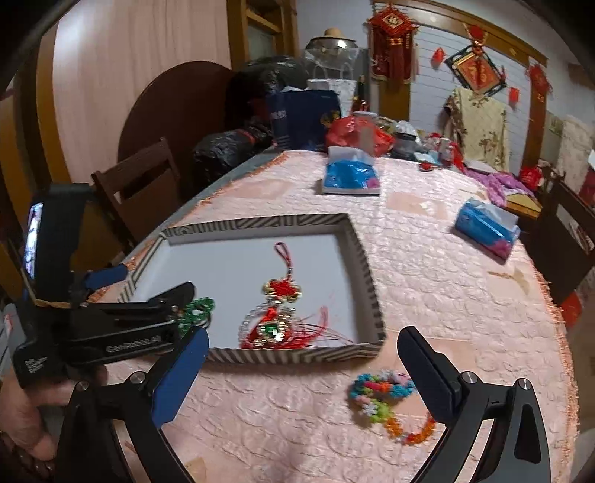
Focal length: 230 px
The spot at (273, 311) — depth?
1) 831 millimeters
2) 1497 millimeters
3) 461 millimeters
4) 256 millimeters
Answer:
4
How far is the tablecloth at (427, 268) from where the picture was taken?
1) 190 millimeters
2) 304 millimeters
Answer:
2
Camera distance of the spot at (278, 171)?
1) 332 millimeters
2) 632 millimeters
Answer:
2
